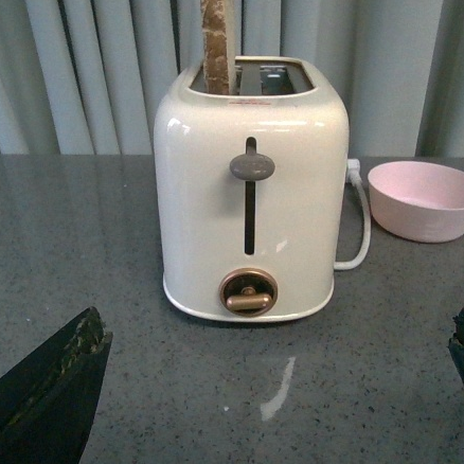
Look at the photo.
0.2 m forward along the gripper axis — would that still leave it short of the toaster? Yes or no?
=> no
